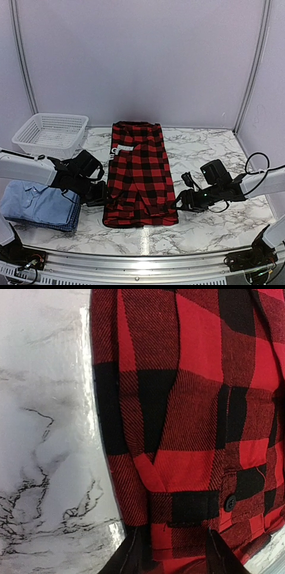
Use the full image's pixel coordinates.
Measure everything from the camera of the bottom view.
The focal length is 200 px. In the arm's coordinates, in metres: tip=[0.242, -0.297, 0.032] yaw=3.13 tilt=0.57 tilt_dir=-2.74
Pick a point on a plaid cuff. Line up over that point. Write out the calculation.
Plaid cuff: at (195, 505)
Where the gripper would land: (170, 536)
Offset right in the image ≈ 0.013 m
Offset up in the image ≈ 0.016 m
Image right, in the arm's axes = (cos(yaw), sin(yaw)) = (cos(3.13), sin(3.13)) = (-1.000, 0.012)
Image up, in the arm's axes = (-sin(yaw), cos(yaw)) = (-0.012, -1.000)
Move = offset right · image right + offset up · image up = 0.013 · (-1.000, 0.012) + 0.016 · (-0.012, -1.000) = (-0.013, -0.016) m
Goal = tip + move = (0.242, -0.297) + (-0.013, -0.016) = (0.229, -0.313) m
Length of the move = √((-0.013)² + (-0.016)²) = 0.021 m
Lined up already (within 0.02 m)? 0.021 ≥ 0.02, so no
